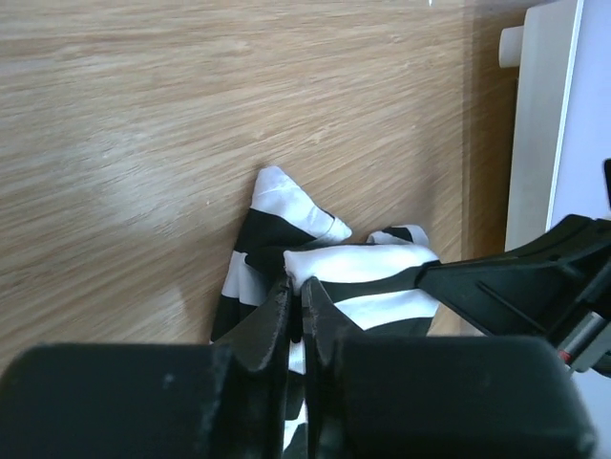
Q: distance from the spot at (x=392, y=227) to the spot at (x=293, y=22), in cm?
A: Close to 15.0 centimetres.
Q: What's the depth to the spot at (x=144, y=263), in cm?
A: Estimated at 13.5 centimetres.
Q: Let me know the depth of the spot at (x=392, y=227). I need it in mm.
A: It's 265 millimetres away.
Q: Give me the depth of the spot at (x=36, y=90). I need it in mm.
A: About 103 millimetres.
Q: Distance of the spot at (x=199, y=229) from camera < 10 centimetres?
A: no
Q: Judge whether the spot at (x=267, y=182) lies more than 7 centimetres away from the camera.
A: yes
